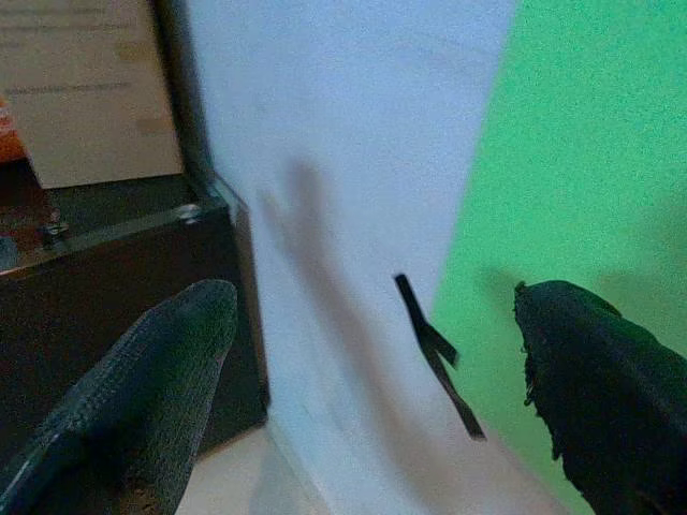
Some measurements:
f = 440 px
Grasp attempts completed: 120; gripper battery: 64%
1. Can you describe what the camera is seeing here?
Two dark gripper fingers reach in from the lower left and lower right. Between them is a thin black piece with a short side branch, in front of a pale surface with a soft shadow on it. A cardboard box rests on dark furniture at the upper left.
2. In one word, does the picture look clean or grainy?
Grainy
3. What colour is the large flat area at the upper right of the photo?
The large flat area at the upper right is bright green.
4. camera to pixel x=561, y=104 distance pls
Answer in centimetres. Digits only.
16.2
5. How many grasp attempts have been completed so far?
120 grasp attempts
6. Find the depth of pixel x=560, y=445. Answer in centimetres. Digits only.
8.3
